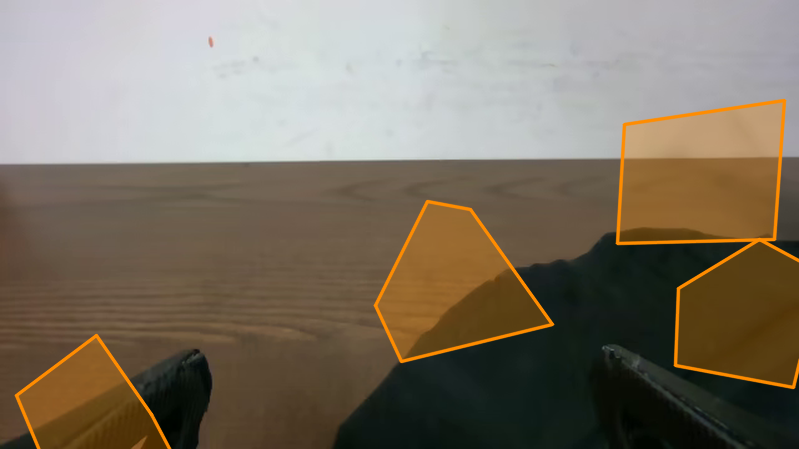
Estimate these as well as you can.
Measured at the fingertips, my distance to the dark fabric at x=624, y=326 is 11.8 in.
